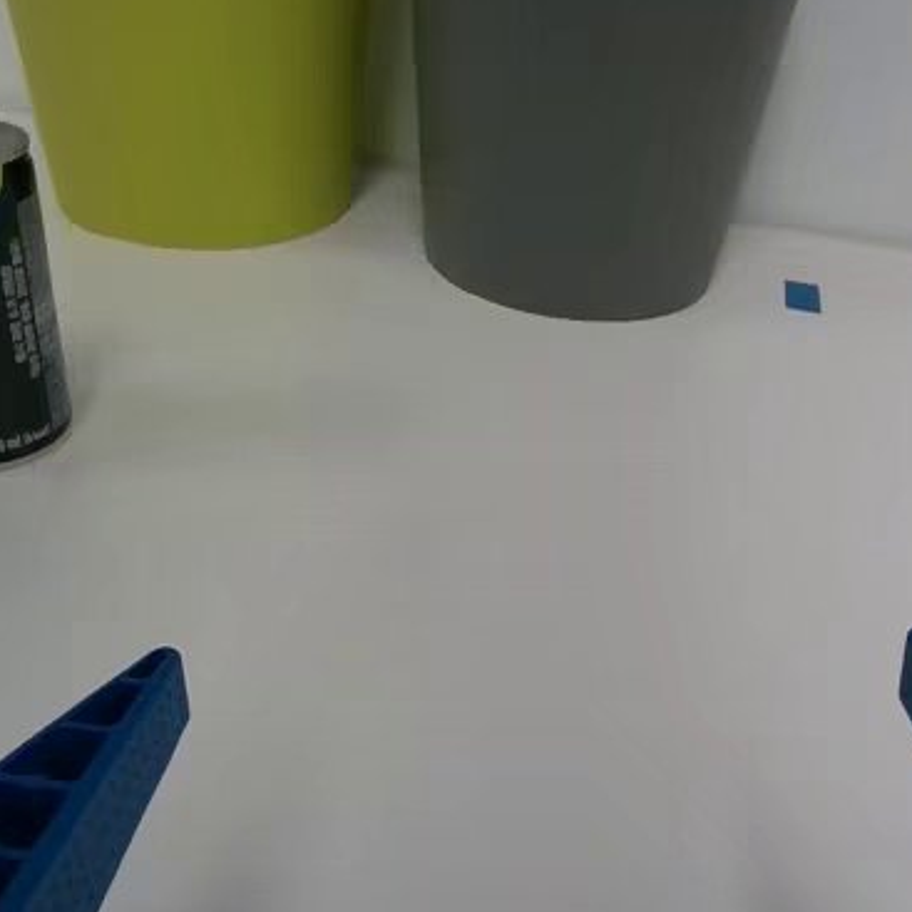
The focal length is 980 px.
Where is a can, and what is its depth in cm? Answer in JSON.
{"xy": [3, 296], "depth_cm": 29.5}
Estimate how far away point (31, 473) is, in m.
0.32
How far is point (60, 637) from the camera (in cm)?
26.4
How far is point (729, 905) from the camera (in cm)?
21.8
